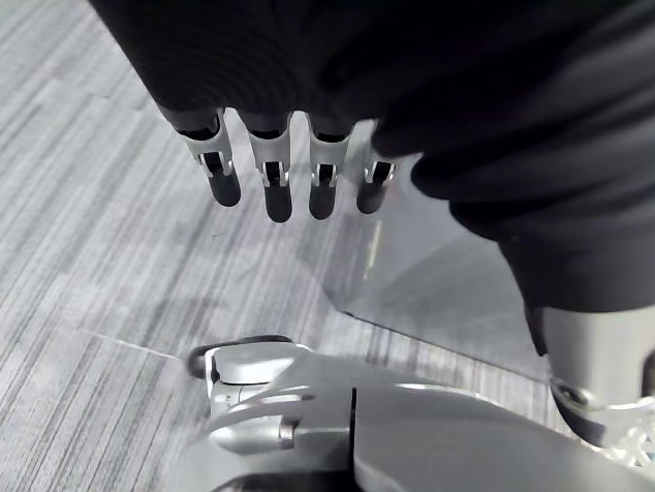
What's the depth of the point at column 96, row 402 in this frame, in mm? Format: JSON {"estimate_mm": 504}
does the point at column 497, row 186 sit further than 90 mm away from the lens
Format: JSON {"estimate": false}
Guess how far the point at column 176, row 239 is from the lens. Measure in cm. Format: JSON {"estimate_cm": 62.2}
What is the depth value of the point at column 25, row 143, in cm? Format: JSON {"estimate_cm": 63.3}
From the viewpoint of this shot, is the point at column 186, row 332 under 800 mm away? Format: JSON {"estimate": true}
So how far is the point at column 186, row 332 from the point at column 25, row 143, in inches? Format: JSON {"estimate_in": 19.9}
